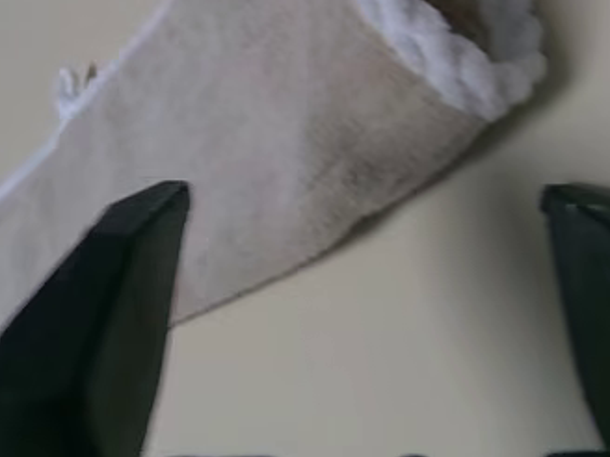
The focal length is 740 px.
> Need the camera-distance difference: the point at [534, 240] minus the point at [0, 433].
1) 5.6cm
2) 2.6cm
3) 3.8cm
1) 5.6cm
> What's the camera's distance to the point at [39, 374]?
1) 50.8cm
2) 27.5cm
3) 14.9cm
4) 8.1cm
4) 8.1cm
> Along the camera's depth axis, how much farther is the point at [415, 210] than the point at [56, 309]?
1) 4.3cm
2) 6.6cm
2) 6.6cm
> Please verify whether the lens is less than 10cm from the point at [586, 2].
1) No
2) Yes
1) No
